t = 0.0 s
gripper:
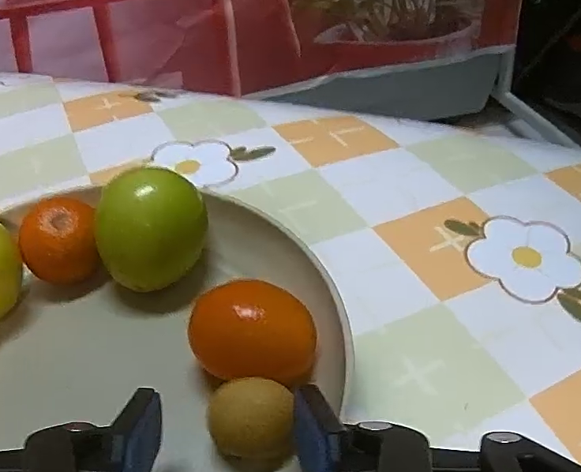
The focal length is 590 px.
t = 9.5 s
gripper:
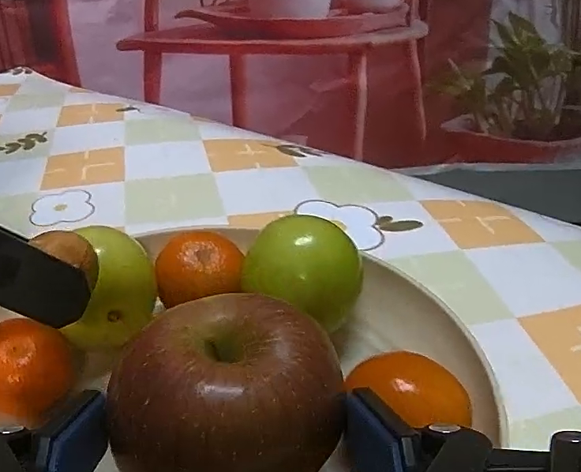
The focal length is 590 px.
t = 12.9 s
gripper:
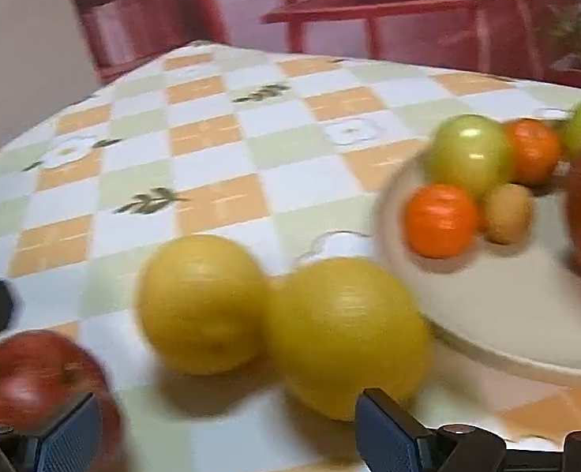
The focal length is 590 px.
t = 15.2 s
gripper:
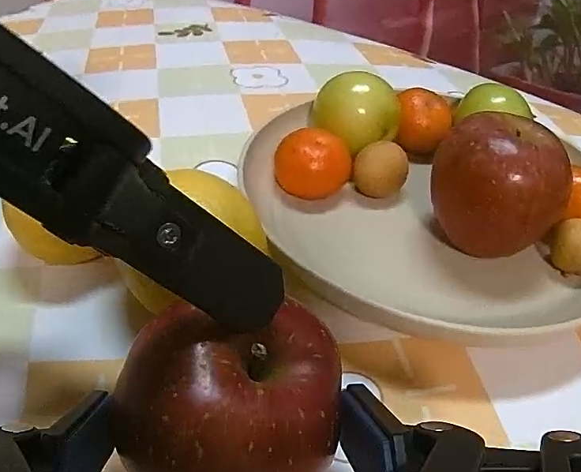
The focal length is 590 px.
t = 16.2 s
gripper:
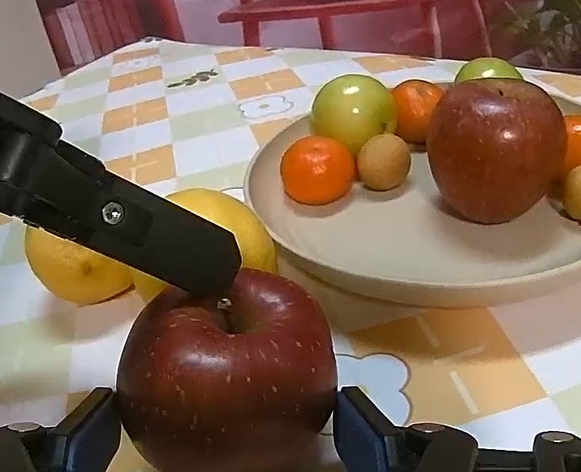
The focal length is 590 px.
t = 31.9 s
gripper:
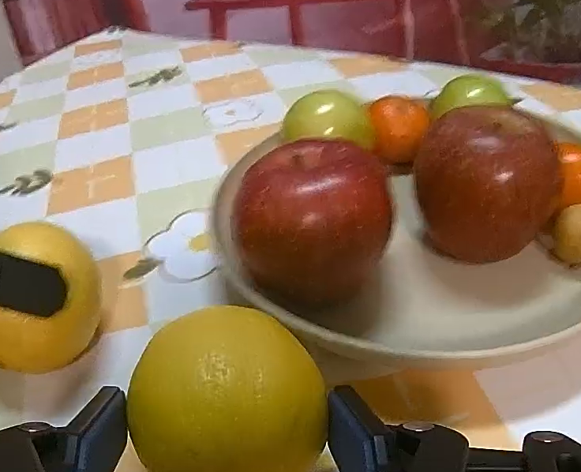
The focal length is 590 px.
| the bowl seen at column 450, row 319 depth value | 22.0 cm |
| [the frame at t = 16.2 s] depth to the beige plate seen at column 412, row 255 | 25.1 cm |
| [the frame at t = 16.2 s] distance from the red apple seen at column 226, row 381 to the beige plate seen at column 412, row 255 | 14.6 cm |
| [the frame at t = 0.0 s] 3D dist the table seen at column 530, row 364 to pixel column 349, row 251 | 9.4 cm |
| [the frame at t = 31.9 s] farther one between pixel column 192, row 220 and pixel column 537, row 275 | pixel column 192, row 220 |
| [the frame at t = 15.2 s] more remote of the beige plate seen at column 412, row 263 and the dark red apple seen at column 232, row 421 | the beige plate |
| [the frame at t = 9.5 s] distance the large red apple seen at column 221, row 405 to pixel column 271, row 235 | 10.9 cm |
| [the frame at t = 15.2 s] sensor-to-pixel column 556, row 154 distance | 23.1 cm |
